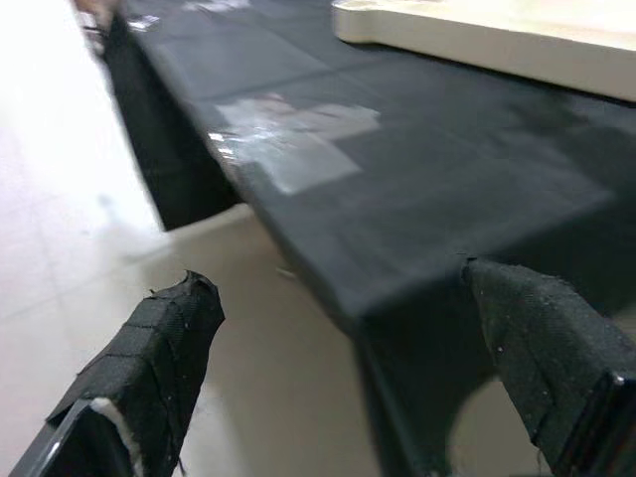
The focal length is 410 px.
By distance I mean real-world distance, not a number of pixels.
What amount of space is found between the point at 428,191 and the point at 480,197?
2.8 cm

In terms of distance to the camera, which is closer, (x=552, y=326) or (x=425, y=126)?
(x=552, y=326)

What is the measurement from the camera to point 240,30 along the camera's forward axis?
50.5cm

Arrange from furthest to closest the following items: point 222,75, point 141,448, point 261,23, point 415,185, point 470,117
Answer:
point 261,23
point 222,75
point 470,117
point 415,185
point 141,448

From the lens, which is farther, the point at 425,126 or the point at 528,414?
the point at 425,126

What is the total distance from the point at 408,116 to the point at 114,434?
29.2cm

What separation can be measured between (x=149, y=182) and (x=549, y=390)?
99.9 centimetres

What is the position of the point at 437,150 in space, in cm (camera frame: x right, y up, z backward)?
(7.7, 5.8, -26.5)

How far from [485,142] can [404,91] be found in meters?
0.102

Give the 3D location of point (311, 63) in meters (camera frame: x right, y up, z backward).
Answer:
(-0.009, 0.176, -0.403)

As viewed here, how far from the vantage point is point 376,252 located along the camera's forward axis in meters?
0.196

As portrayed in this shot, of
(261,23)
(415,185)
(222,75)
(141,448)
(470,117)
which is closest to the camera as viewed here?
(141,448)

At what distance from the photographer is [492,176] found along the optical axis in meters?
0.239

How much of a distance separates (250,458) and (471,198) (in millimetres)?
750

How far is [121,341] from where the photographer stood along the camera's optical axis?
7.2cm

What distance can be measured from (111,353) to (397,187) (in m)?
0.191

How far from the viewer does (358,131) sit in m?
0.291

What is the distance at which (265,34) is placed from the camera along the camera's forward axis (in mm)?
489

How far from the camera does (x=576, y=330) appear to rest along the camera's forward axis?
6.7 cm

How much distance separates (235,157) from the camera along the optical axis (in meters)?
0.272

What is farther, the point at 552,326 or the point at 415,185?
the point at 415,185

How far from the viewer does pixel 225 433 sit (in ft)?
2.651

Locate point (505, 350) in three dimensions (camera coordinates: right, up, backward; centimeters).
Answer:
(4.0, -2.4, -8.6)
